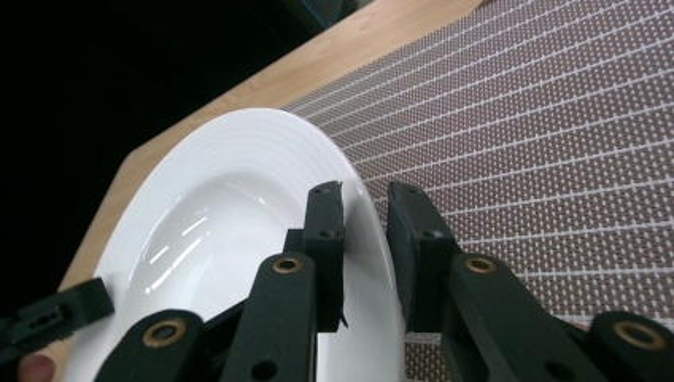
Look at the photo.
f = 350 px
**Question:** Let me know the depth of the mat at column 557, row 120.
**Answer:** It's 0.124 m away.

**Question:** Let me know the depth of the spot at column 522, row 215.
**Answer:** It's 0.118 m away.

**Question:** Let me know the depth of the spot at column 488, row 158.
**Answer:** It's 0.135 m away.

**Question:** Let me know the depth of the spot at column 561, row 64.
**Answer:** It's 0.131 m away.

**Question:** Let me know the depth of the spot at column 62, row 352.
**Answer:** It's 0.334 m away.

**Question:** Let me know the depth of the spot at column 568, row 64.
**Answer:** It's 0.130 m away.

